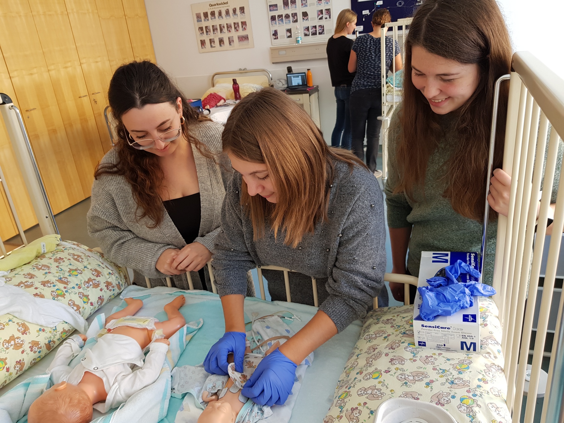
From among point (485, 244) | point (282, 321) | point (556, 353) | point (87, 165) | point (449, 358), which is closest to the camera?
point (556, 353)

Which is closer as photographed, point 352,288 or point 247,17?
point 352,288

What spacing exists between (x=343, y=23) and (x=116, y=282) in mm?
3702

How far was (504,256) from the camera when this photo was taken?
1041 mm

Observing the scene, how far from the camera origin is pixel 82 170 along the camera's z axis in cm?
462

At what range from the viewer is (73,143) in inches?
177

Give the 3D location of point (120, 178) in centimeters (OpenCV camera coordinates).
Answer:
(-63, -13, 161)

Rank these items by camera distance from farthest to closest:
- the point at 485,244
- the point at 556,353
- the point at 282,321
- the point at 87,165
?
1. the point at 87,165
2. the point at 282,321
3. the point at 485,244
4. the point at 556,353

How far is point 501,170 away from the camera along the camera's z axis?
0.97 meters

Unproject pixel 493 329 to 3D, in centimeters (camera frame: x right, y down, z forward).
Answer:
(50, 28, 99)

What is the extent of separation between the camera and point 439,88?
102 cm

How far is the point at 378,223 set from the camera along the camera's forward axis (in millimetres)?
1162

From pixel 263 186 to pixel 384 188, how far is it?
0.52m

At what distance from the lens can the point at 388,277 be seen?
1342 mm

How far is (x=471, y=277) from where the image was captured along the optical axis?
1.07 meters

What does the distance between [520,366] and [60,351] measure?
4.59 ft

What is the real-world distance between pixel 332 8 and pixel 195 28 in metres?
1.88

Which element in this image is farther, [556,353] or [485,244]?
[485,244]

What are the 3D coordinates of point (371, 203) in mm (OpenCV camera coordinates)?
(247, -23, 1146)

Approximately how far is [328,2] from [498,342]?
5.01 metres

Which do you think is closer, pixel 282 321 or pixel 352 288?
pixel 352 288

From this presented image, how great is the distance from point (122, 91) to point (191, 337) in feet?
2.91

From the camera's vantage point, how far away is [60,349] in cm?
145
